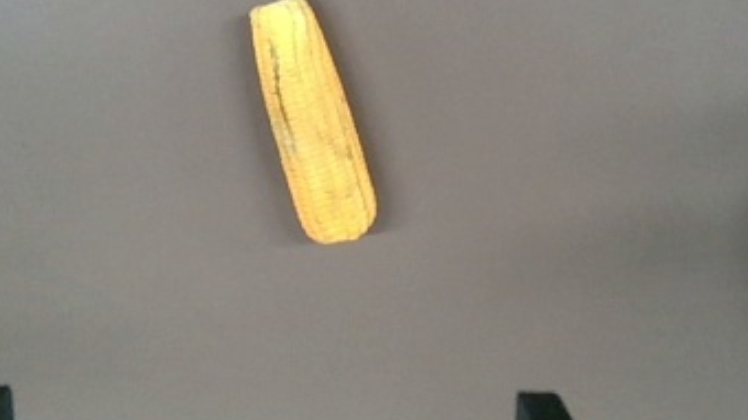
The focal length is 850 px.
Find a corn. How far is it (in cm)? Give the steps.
Pixel: (313, 119)
Opposite edges: (277, 1), (346, 240)
Size in pixels = sqrt((346 - 277)^2 + (240 - 1)^2) = 249 px
True size: about 15.1 cm
Depth = focal length * true size / size in pixels = 850 * 15.1 / 249 = 51.5 cm
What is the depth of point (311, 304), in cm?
57.4
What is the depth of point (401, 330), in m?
0.574
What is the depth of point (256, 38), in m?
0.517
